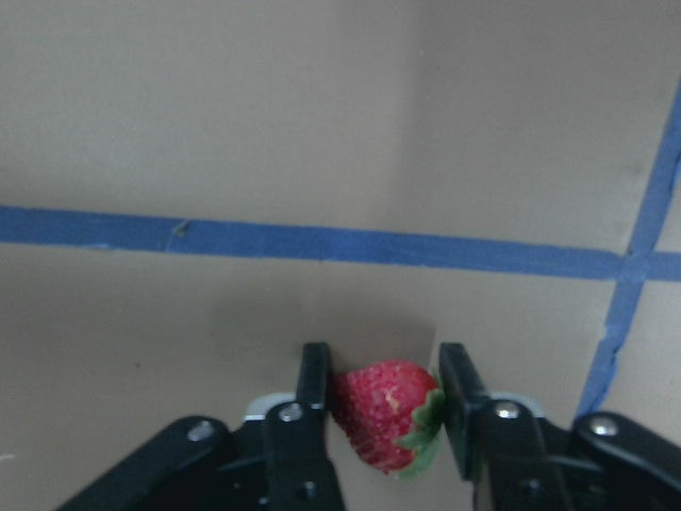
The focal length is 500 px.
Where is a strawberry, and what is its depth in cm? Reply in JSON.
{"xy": [386, 407], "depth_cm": 13.5}
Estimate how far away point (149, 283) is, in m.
0.136
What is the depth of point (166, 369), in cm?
14.4
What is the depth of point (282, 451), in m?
0.094
